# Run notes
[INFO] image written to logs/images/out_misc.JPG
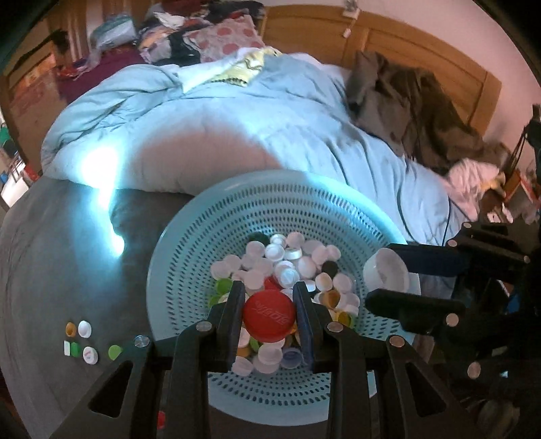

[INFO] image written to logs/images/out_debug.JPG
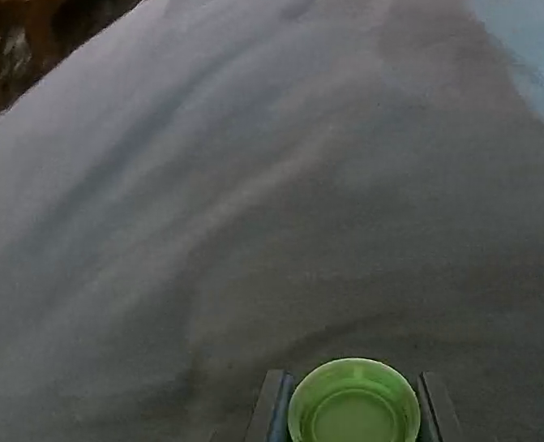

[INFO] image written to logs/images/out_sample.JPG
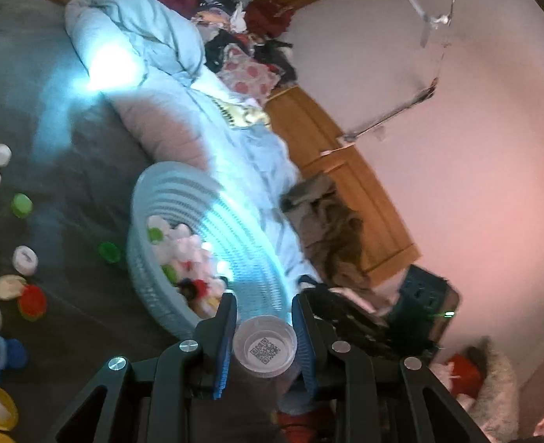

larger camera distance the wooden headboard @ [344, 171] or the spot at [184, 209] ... The wooden headboard @ [344, 171]
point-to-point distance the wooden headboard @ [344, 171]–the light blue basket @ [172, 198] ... 115.3 centimeters
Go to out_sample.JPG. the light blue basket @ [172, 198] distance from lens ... 42.5 centimeters
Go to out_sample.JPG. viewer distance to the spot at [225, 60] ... 119.8 centimeters
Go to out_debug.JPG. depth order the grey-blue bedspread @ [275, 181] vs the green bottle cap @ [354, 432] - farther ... The grey-blue bedspread
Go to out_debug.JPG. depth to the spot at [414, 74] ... 31.6 centimeters
